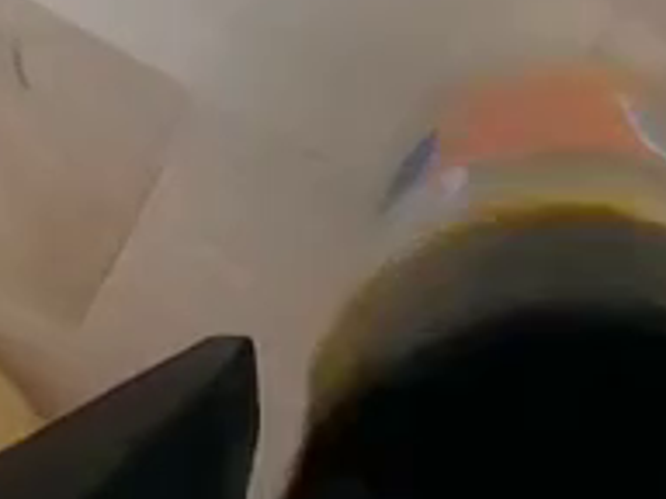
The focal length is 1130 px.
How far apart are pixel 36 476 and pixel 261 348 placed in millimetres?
121

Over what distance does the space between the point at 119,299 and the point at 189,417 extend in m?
0.113

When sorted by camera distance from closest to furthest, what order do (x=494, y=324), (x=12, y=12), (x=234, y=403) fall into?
(x=494, y=324)
(x=234, y=403)
(x=12, y=12)

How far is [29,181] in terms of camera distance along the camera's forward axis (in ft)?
0.640

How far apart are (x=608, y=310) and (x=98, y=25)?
0.129 metres

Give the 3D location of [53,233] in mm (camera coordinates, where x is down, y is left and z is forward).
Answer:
(-3, 46, 197)

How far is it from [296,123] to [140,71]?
27 mm

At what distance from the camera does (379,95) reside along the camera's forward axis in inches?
7.13

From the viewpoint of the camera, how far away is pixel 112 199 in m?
0.194

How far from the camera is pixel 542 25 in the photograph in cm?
17.3

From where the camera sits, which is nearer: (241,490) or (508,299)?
(508,299)

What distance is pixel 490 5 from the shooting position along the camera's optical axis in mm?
173

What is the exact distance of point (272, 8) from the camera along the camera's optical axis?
0.588 ft

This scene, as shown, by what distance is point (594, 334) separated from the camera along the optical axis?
7.4cm

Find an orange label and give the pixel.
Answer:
[546,119]

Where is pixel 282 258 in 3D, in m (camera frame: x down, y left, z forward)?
(0.001, 0.008, 0.192)

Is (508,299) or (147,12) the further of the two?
(147,12)

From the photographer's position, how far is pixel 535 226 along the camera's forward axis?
0.092 m
